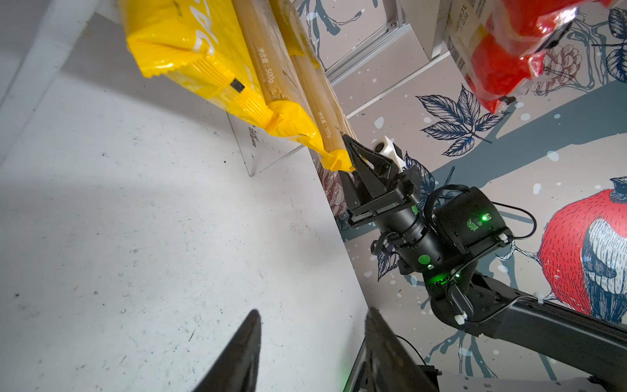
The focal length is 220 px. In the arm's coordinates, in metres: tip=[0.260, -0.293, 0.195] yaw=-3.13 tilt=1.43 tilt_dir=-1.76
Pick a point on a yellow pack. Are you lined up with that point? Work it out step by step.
Yellow pack: pixel (186, 42)
Going straight down, the gripper lands at: (102, 384)
Offset right in the picture ≈ -0.098 m (measured parallel to the ground, though from here the point appears right of the landing spot)
Offset up in the picture ≈ 0.074 m
Picture right, in the arm's axes = (cos(yaw), sin(yaw)) = (cos(-3.13), sin(-3.13)) = (-1.000, -0.012)
Picture up, in the arm's axes = (-sin(yaw), cos(yaw)) = (0.012, -1.000)
Move = offset right × picture right + offset up × picture up = -0.098 × (-1.000, -0.012) + 0.074 × (0.012, -1.000) = (0.099, -0.073) m
Goal = tip + move = (0.260, -0.293) + (0.099, -0.073) = (0.359, -0.366) m
Length of the move = √(0.099² + (-0.073)²) = 0.123 m
Lined up (within 0.02 m)? 0.123 ≥ 0.02, so no
